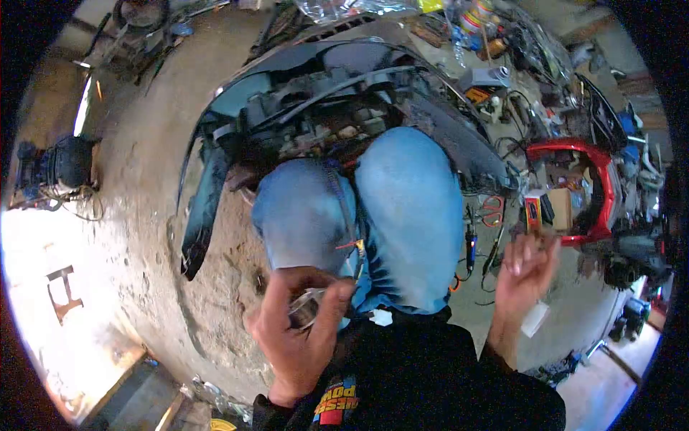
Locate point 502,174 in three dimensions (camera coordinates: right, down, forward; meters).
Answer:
(0.546, -0.144, 0.607)

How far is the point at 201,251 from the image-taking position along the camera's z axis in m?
0.19

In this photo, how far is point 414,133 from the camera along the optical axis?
0.19 metres

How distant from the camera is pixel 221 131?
0.17m

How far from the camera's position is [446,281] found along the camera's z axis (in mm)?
271

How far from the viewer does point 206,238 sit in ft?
0.64

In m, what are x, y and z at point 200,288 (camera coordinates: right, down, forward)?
(-0.587, 0.294, 0.724)

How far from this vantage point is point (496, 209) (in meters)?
0.63

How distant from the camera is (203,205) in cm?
19.4

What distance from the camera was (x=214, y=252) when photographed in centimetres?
68.7

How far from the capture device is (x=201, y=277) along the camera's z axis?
0.71 m
